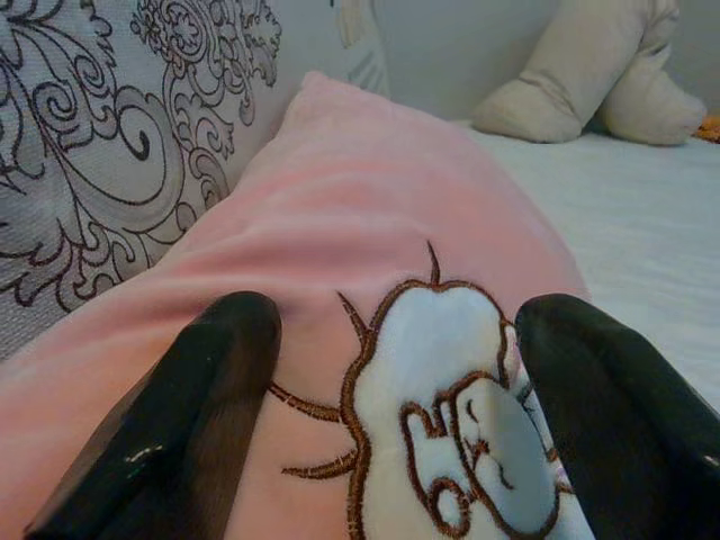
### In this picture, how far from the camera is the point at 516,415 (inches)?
4.4 inches.

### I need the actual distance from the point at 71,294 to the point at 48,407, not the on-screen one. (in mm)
59 millimeters.

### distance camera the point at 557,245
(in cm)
21.4 centimeters.

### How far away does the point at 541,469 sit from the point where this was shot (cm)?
10.6 centimeters.

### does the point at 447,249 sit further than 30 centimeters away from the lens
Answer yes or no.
No.

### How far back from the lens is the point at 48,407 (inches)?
3.5 inches.

